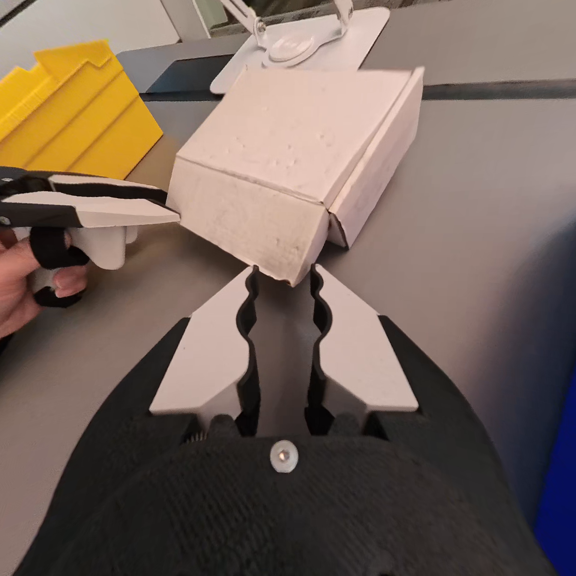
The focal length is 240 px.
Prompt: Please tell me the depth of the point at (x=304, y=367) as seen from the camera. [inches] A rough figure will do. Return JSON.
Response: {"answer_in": 6}

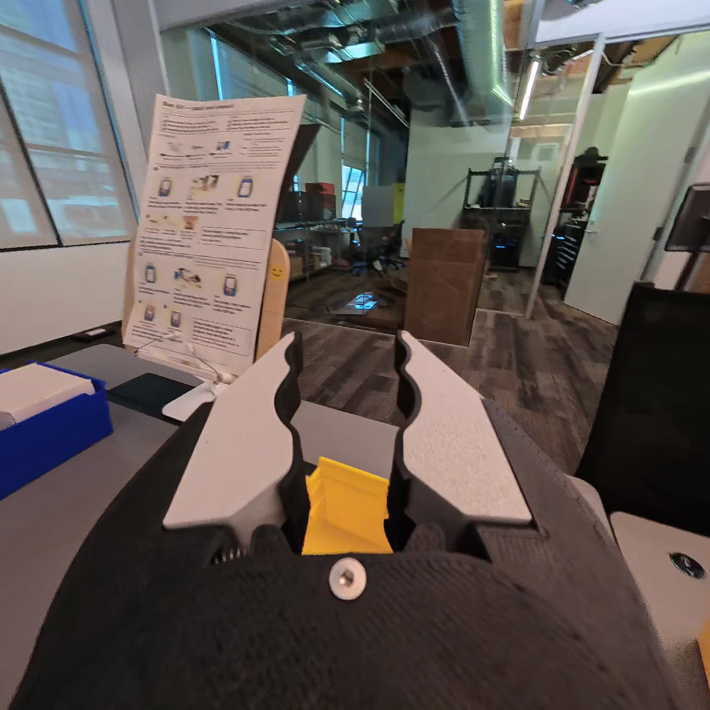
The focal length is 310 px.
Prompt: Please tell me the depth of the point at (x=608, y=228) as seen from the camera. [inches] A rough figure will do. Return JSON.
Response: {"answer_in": 139}

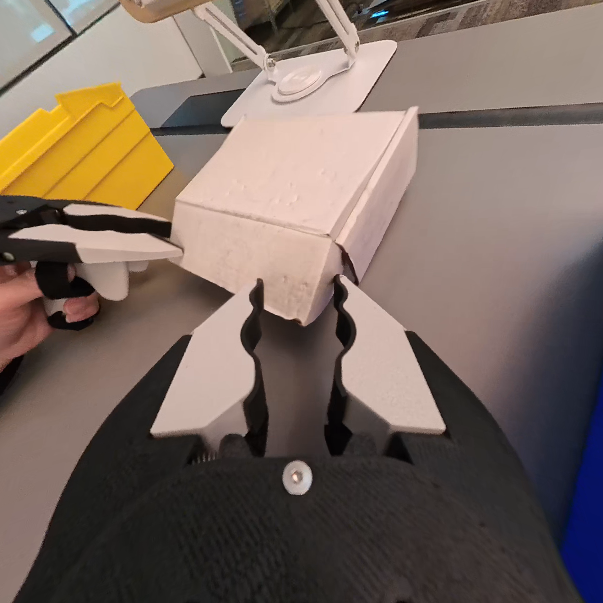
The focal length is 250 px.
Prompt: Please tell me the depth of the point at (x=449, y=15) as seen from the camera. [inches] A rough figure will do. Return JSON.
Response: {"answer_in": 68}

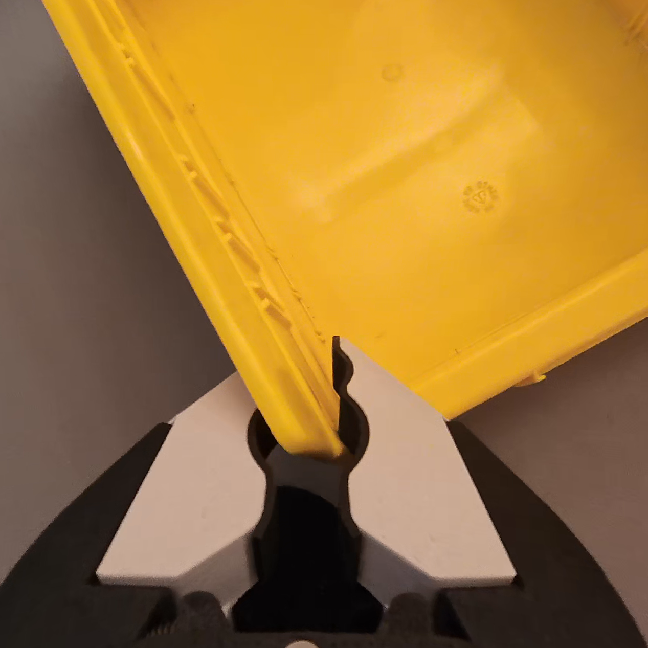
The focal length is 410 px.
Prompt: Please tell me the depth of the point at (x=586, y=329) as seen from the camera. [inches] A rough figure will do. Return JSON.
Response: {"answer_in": 5}

